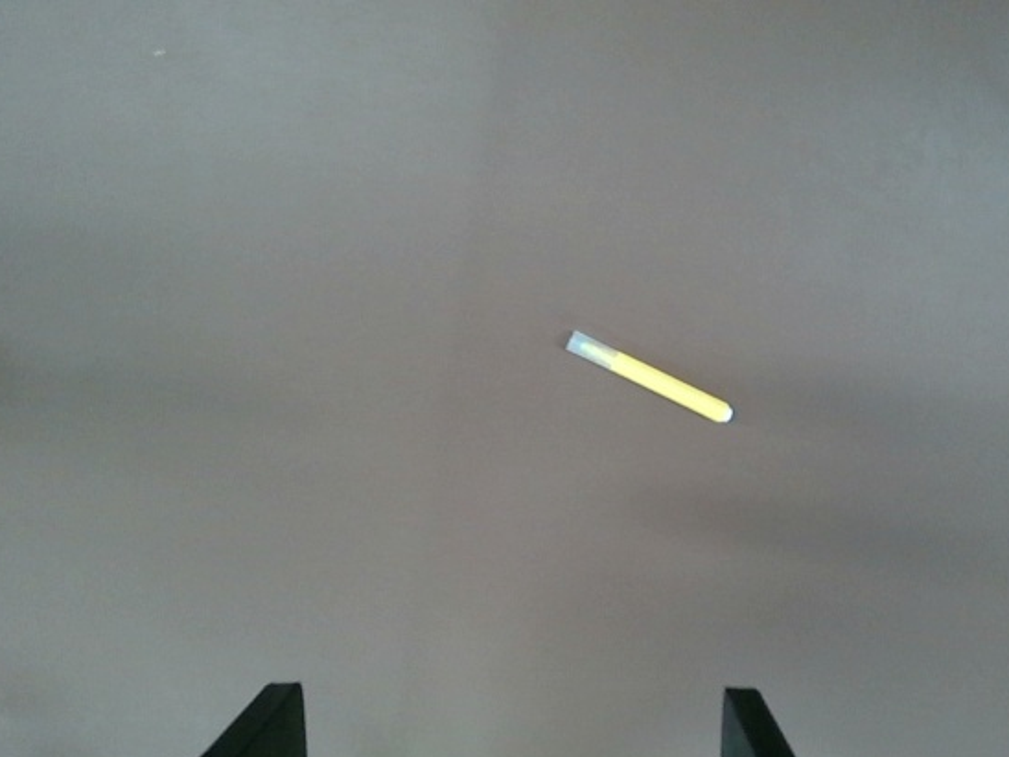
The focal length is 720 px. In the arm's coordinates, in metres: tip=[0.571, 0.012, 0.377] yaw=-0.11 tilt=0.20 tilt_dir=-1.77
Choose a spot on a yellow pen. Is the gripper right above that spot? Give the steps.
Yellow pen: at (649, 376)
Going straight down, the gripper lands at: (559, 363)
Error right in the image ≈ 0.066 m
Error up in the image ≈ -0.010 m
Image right, in the arm's axes = (cos(yaw), sin(yaw)) = (cos(-0.11), sin(-0.11)) = (0.994, -0.110)
Image up, in the arm's axes = (-sin(yaw), cos(yaw)) = (0.110, 0.994)
Move = error right · image right + error up · image up = 0.066 · (0.994, -0.110) + (-0.010) · (0.110, 0.994) = (0.065, -0.017) m
New position = tip + move = (0.571, 0.012) + (0.065, -0.017) = (0.636, -0.005) m
Distance to move = √(0.065² + (-0.017)²) = 0.067 m
Lined up (within 0.02 m)? 0.067 ≥ 0.02, so no
